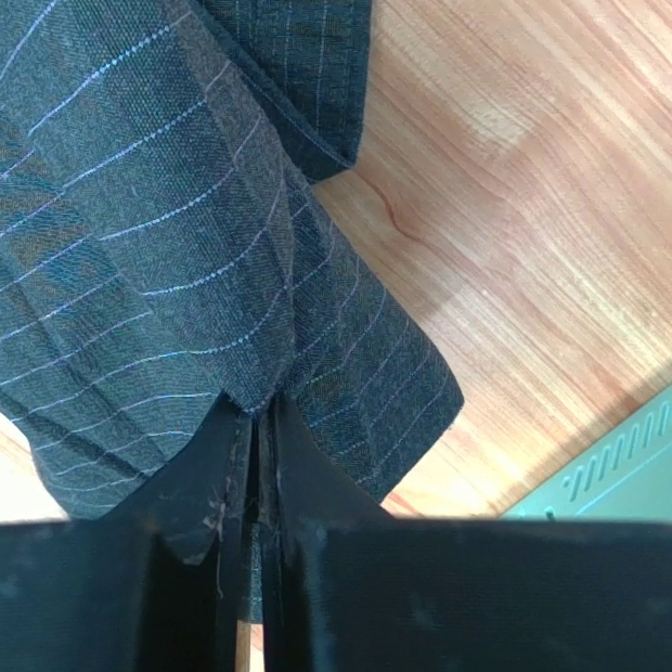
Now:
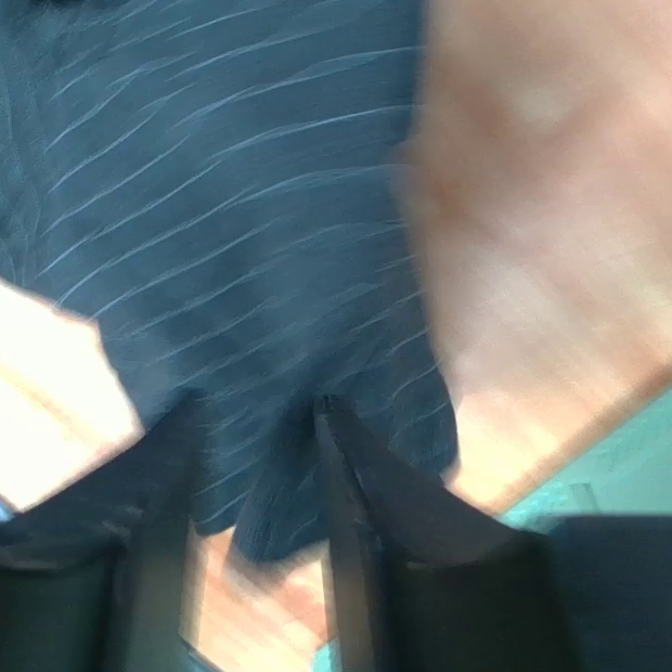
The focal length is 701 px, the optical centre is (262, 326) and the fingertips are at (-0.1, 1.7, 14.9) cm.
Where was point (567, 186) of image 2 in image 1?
[524, 211]
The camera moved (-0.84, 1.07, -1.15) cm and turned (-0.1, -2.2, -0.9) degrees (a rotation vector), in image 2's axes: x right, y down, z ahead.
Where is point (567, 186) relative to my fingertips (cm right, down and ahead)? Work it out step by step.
Match in image 1: (524, 211)
Lens distortion: small
With the camera's turn undone = (524, 211) rotated by (0.1, 2.2, 0.9) degrees = (557, 212)
Disparity in y = 212 - 186 = 26 px
Pixels from centre = 212 - 326 = -114 px
Depth = (focal length * move down - pixels from centre * move ahead) / disparity = (701 * 1.07 - (-114) * (-1.15)) / 26 = (750.07 - 131.1) / 26 = 618.97 / 26 = 23.8 cm
Right of the camera = (x - centre x) * depth / focal length = (567 - 262) * 23.8 / 701 = 10.4 cm
Down from the camera = (y - centre y) * depth / focal length = (186 - 326) * 23.8 / 701 = -4.8 cm
From the fingertips = (right, down, depth) - fingertips = (10.4, -4.8, 23.8) - (-0.1, 1.7, 14.9) = (10.5, -6.5, 8.9) cm
Between the fingers? no
